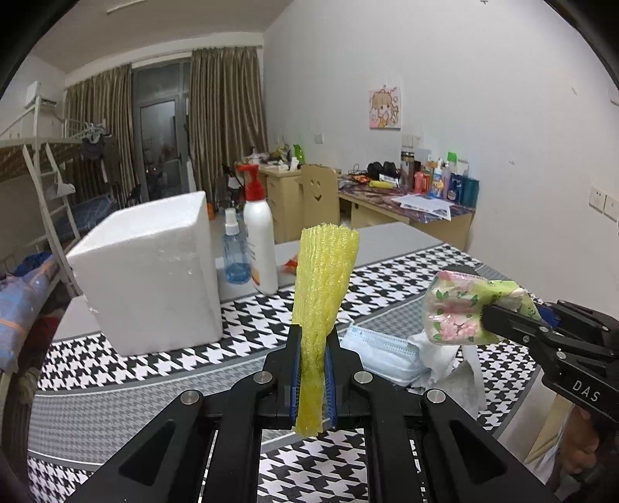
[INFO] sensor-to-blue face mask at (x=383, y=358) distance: 23 cm
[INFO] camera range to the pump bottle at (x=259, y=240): 33 cm
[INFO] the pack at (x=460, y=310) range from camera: 14 cm
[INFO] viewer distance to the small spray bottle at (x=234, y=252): 38 cm
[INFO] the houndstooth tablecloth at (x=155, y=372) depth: 23 cm
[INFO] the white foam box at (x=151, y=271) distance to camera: 21 cm
